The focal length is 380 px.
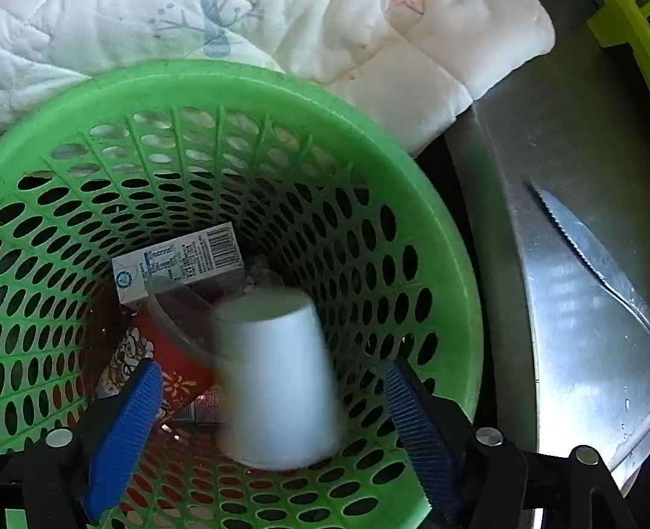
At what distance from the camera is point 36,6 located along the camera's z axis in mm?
95

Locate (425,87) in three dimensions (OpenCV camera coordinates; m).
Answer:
(0.048, -0.079, 0.153)

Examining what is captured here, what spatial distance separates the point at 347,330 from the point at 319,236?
73 millimetres

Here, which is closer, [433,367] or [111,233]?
[433,367]

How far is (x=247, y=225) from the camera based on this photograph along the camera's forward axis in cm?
30.8

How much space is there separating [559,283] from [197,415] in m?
0.290

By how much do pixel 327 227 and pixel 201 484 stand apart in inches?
8.06

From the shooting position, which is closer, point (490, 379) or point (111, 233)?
point (490, 379)

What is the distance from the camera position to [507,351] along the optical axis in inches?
6.37

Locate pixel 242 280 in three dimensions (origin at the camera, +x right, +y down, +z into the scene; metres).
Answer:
(-0.066, 0.013, 0.296)

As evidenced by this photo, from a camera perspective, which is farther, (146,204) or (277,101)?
(146,204)

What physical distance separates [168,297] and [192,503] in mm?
155

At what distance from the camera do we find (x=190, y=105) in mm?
161

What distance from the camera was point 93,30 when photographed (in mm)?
115

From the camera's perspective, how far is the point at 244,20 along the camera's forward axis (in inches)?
5.56

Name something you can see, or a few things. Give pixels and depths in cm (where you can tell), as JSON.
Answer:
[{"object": "red printed cup", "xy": [174, 358], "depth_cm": 22.6}, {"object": "small carton", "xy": [181, 267], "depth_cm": 27.7}, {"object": "white paper cup", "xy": [278, 383]}]

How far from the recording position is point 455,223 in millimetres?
186

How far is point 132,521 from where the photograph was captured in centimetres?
15.9
